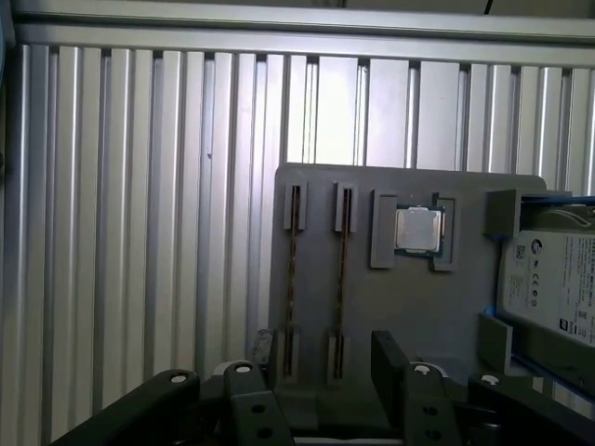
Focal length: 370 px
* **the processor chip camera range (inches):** 10.5
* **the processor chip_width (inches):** 1.3
